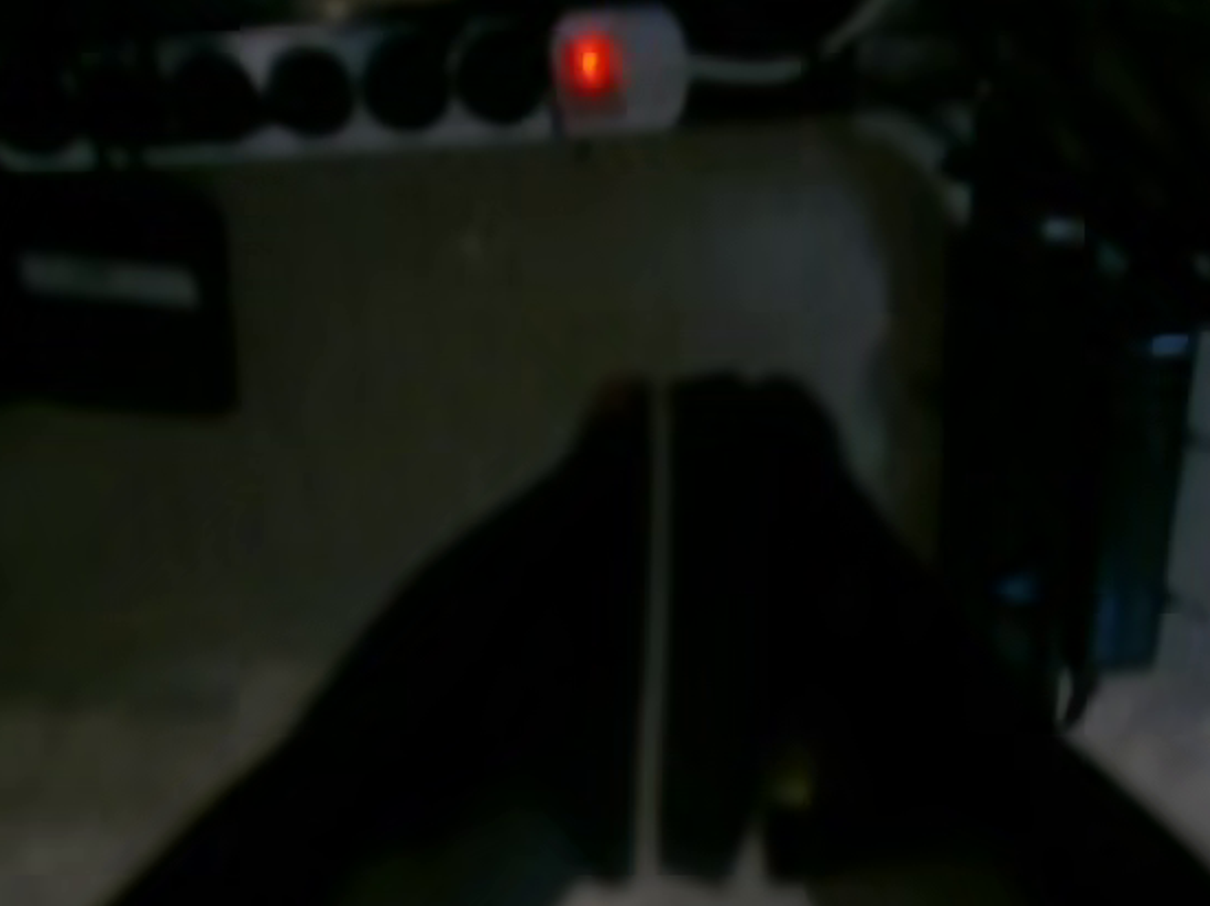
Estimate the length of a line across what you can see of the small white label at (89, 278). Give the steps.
Physical span: about 9.5 cm
Opposite edges: (20, 271), (199, 289)
Apparent span = sqrt((199 - 20)^2 + (289 - 271)^2) = 180 px
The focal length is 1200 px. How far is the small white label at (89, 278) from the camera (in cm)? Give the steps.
Depth = focal length * physical span / apparent span = 1200 * 9.5 / 180 = 63.3 cm
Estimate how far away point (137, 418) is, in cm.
72.2
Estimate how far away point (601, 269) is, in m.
0.671
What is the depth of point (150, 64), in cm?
51.7
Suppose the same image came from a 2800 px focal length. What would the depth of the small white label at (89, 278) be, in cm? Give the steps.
Depth = focal length * physical span / apparent span = 2800 * 9.5 / 180 = 147.8 cm
